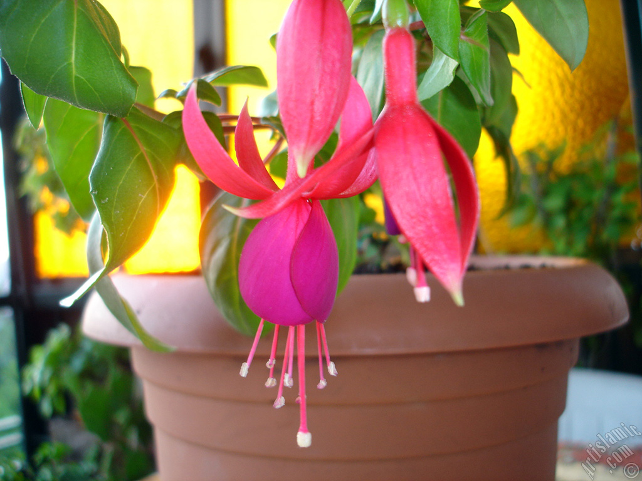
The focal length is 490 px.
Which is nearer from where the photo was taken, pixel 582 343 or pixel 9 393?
pixel 582 343

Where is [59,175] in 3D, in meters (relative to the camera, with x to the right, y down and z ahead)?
(-0.12, -0.03, 0.23)

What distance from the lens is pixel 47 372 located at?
2.88 ft

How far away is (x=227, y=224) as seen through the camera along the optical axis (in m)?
0.24

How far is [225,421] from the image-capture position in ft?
0.87

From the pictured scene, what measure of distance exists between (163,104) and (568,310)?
37.2 inches

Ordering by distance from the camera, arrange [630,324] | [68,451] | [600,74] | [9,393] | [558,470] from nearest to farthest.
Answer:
[558,470] < [600,74] < [630,324] < [68,451] < [9,393]

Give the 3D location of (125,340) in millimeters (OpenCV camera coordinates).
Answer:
(-113, 58, 283)

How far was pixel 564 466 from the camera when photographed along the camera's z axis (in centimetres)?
40

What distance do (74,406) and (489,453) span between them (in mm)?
1045

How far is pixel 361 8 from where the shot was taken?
23 cm

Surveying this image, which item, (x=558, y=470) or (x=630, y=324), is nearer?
(x=558, y=470)

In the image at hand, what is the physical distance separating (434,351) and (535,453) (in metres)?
0.10

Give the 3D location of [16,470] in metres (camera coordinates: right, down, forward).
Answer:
(-0.48, 0.36, 0.77)

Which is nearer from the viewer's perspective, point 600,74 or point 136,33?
point 600,74

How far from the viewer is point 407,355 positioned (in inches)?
9.7

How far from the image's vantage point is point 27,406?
3.32 ft

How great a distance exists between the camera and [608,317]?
283 millimetres

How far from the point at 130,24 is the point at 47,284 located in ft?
2.00

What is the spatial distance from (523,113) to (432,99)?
614 millimetres

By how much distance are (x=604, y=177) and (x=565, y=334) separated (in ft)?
1.88

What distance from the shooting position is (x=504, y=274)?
27 centimetres

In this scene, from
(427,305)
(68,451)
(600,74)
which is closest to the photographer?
(427,305)
